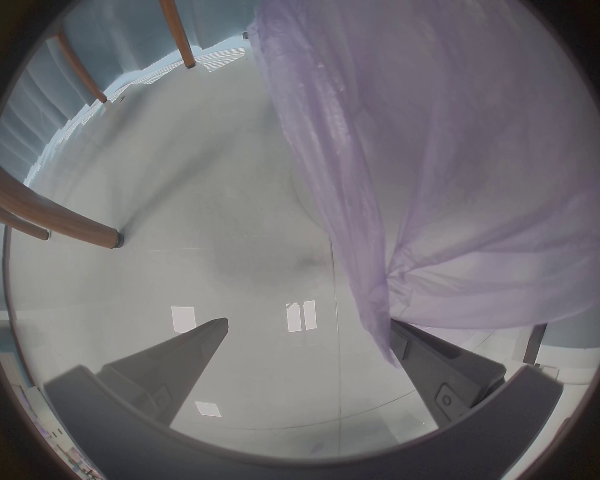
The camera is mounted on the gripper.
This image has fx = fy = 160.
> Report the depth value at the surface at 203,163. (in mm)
About 192 millimeters.
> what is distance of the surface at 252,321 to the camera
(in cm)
About 18.4 centimeters.
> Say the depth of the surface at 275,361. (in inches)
About 7.0 inches.
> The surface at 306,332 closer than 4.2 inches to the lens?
No.
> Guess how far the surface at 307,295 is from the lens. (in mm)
About 197 millimeters.
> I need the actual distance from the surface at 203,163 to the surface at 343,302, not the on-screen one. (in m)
About 0.266 meters.
